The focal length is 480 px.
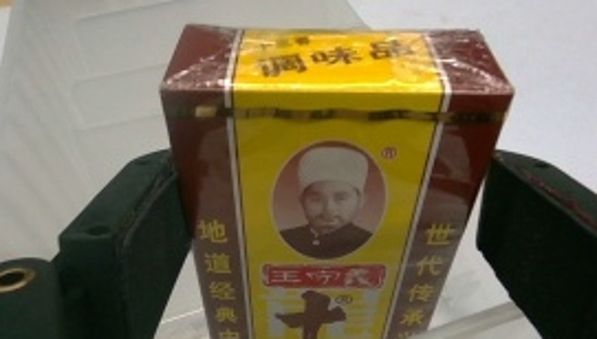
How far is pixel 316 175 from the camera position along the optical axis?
84 mm

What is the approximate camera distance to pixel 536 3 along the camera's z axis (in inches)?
13.23

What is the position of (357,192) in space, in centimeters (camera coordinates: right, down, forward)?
(1.1, 0.4, 8.7)

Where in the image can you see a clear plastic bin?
[120,23]

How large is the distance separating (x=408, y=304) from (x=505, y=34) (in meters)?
0.260

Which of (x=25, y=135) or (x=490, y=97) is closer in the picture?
(x=490, y=97)

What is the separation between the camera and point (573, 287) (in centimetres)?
7.2

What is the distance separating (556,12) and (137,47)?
0.280 m

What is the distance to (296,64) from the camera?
0.258 ft

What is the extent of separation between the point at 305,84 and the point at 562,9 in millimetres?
329

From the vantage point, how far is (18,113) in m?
0.135

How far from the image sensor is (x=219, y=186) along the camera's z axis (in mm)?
85

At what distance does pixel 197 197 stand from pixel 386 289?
4.5 cm

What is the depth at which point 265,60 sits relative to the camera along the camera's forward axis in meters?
0.080

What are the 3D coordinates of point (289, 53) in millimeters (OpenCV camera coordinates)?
(-2, -20, 81)

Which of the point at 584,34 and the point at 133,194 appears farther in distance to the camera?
the point at 584,34

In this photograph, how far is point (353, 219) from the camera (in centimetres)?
9.0

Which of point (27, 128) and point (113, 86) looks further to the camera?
point (113, 86)
